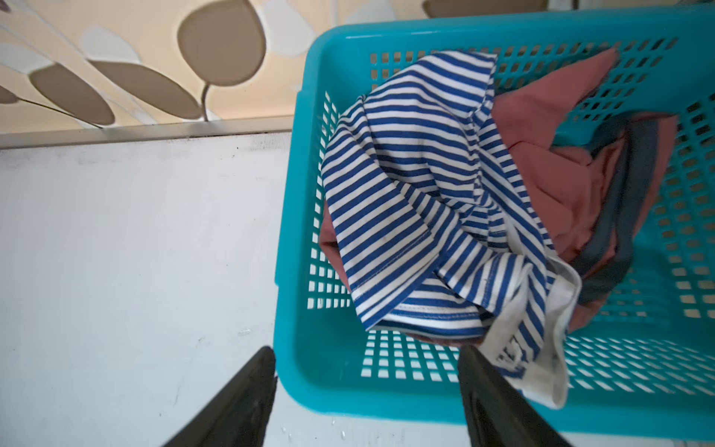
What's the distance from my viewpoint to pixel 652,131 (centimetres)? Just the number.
22.6
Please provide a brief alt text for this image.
Folded and crumpled fabric items rest in a perforated teal basket on a white surface, with dark gripper fingers in the foreground.
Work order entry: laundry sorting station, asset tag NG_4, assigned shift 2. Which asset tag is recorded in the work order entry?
The recorded asset tag is NG_4.
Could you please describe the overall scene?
A teal plastic basket with a perforated interior stands on a white surface and holds a blue-and-white striped cloth together with reddish fabric bearing a dark band. Behind it is a cream surface decorated with brown and pale leaf-like shapes. Two dark gripper fingers extend into the view from the bottom edge.
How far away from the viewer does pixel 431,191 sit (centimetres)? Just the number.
20.6
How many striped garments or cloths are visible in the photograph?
One striped item
